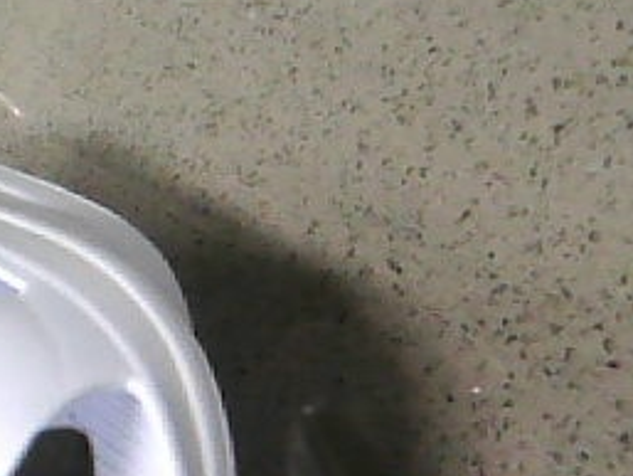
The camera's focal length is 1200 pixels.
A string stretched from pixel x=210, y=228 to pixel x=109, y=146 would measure 0.083 m.
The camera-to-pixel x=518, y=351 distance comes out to 0.266 m.
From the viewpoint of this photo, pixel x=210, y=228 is 0.363 m away.
